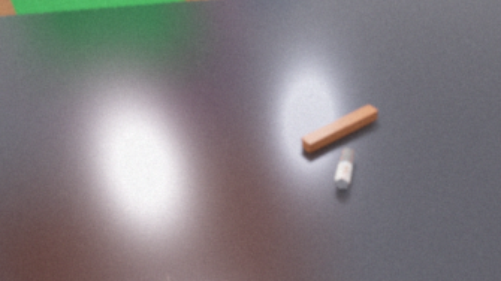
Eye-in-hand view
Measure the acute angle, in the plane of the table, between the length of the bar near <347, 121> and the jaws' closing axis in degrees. 36 degrees
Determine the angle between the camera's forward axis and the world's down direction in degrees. 53 degrees
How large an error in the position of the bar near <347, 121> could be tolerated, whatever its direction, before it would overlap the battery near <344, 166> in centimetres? 2.9 centimeters
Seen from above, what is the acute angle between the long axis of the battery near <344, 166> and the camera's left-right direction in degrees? 74 degrees
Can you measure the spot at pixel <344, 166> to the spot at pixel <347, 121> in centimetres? 8.3 centimeters
